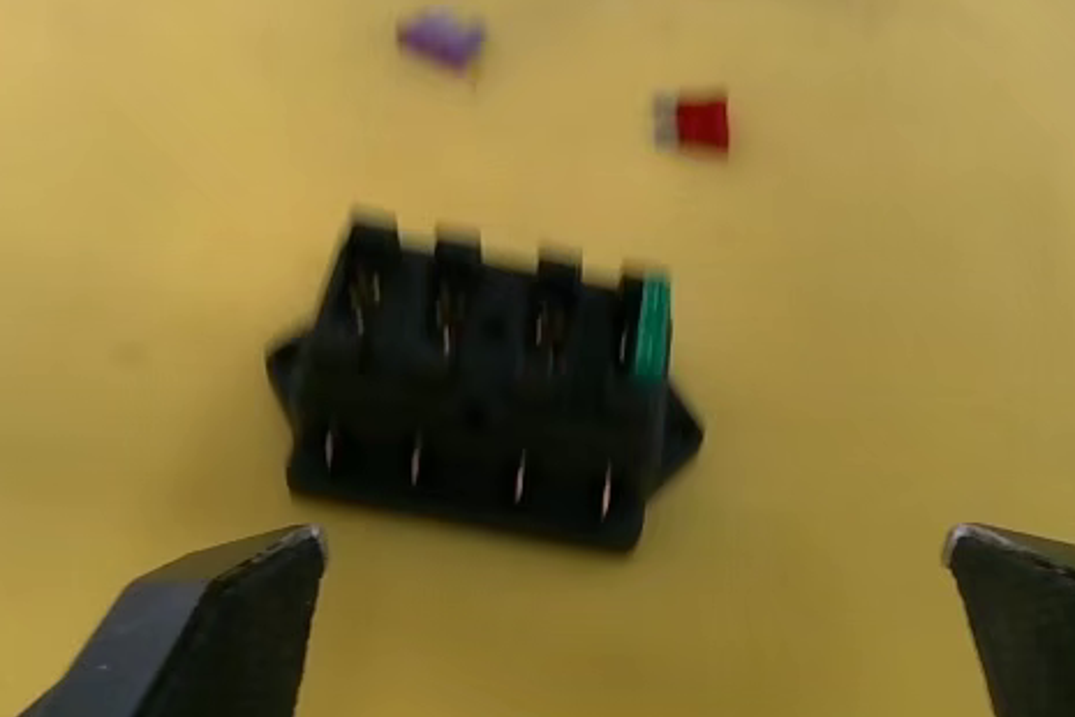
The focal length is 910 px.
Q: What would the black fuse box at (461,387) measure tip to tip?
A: 8.2 cm
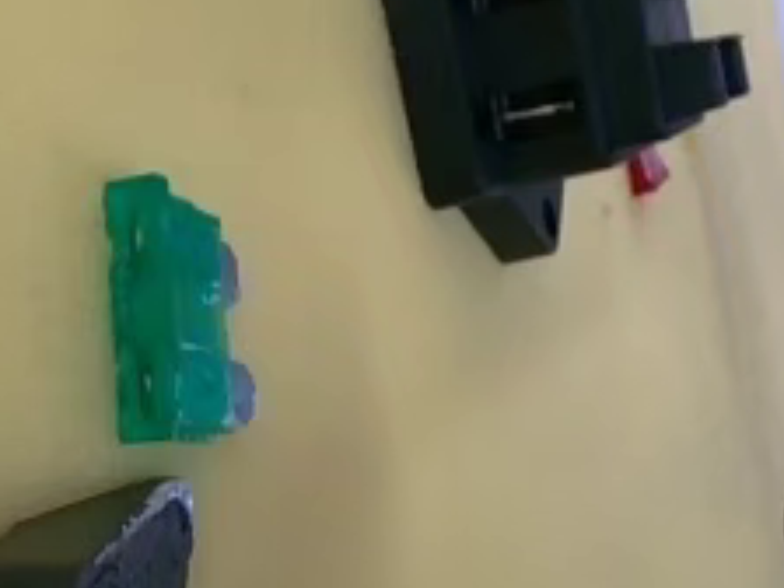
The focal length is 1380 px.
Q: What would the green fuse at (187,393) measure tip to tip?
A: 1.8 cm
